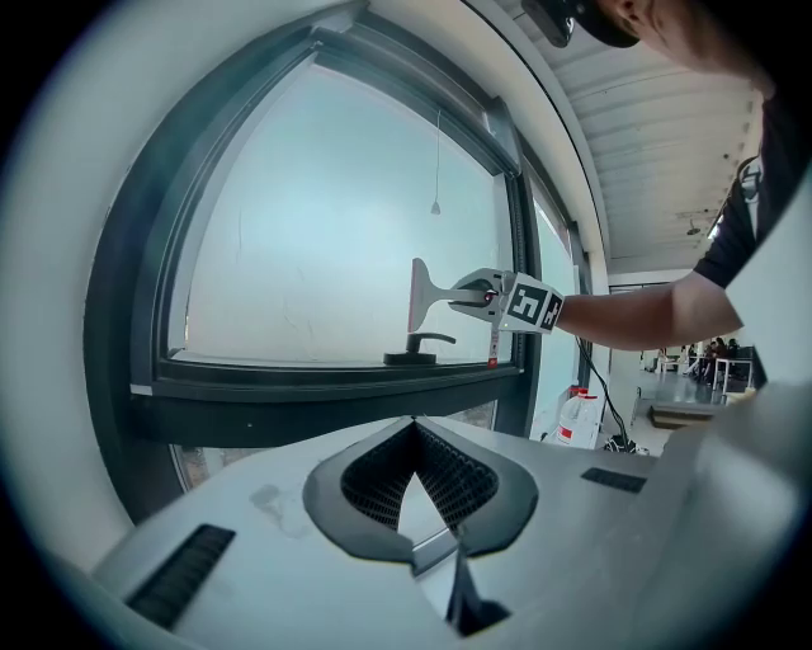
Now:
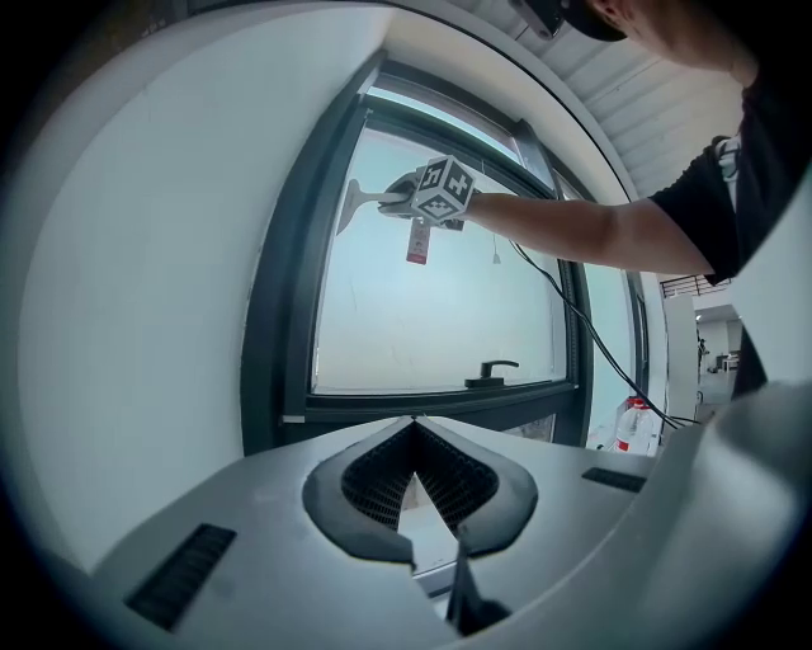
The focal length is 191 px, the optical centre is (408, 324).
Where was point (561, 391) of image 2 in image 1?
[504, 375]
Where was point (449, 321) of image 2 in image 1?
[369, 279]
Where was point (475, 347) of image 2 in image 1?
[398, 314]
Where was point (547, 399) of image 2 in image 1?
[489, 382]
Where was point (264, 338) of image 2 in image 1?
[106, 278]
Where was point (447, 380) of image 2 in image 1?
[359, 353]
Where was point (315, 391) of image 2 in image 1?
[175, 357]
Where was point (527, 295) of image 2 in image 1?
[473, 263]
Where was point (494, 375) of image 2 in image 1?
[423, 350]
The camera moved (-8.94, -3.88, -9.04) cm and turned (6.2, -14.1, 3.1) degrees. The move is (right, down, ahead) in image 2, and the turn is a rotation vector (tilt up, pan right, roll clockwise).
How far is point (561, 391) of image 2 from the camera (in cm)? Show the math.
Same point in image 1: (504, 375)
Lens distortion: too large to triangulate
Depth ≈ 50.5 cm
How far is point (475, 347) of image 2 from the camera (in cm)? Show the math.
Same point in image 1: (398, 314)
Lens distortion: small
Without the rotation = (398, 314) rotated by (-6.2, 14.1, -3.1) degrees = (446, 334)
Parallax in x = 446 − 475 = -29 px
Pixels from centre = 446 − 408 = 38 px
Depth = (focal length × move right − pixels from centre × move ahead) / parallax = (191 × (-8.94) − 38 × (-9.04)) / (-29) = (-1707.54 − (-343.52)) / (-29) = -1364.02 / (-29) = 47.0 cm
